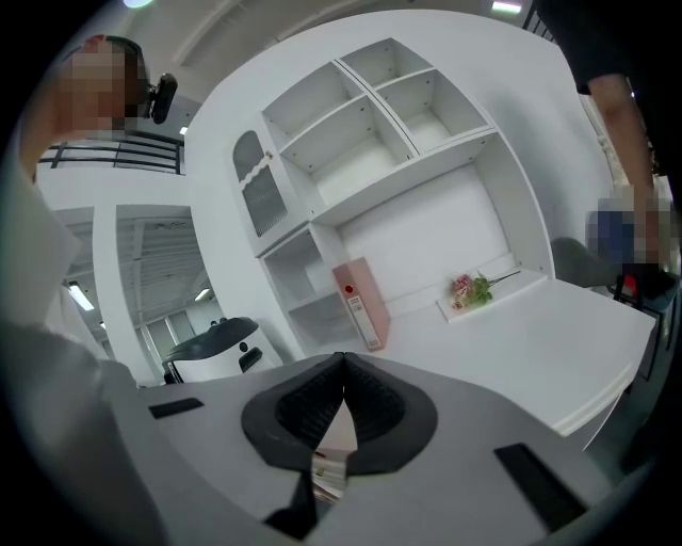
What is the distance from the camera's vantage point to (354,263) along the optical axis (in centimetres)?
55.5

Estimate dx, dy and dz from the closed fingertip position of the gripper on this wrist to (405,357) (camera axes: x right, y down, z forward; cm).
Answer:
(18.6, 19.1, 31.6)

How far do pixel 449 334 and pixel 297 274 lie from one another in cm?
69.7

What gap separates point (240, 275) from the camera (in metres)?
1.058

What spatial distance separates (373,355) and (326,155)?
85.5cm

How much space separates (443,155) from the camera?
0.383 meters

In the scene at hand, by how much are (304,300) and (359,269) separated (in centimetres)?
25.2

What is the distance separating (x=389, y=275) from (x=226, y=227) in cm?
118.9

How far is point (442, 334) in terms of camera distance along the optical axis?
0.435m

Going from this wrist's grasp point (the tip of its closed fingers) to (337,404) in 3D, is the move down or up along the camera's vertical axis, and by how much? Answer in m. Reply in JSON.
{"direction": "down", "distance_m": 0.039}

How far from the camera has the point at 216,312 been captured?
517.5cm

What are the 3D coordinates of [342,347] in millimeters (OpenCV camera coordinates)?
(-6, 314, 655)

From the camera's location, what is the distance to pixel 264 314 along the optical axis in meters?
1.032

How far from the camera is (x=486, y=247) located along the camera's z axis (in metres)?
0.552

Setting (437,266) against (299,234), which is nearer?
(299,234)

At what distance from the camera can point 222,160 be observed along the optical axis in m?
0.943

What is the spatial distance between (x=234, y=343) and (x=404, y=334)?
79.7 cm

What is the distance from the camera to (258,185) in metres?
0.561

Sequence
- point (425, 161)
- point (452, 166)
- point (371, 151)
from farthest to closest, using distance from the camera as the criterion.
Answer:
point (371, 151), point (452, 166), point (425, 161)

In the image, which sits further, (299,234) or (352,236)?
(352,236)

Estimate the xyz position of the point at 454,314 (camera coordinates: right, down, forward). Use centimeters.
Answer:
(37.2, 13.4, 47.1)

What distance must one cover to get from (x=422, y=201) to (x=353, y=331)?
0.679 m

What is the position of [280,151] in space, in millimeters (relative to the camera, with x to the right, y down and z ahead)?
(-245, -474, 512)

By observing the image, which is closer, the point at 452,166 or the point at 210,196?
the point at 452,166

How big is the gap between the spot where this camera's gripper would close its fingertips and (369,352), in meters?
0.491

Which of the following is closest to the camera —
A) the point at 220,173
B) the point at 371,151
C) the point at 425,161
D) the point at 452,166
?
the point at 425,161

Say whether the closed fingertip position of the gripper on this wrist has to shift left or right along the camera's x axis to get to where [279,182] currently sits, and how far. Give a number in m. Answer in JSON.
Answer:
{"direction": "left", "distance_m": 0.230}
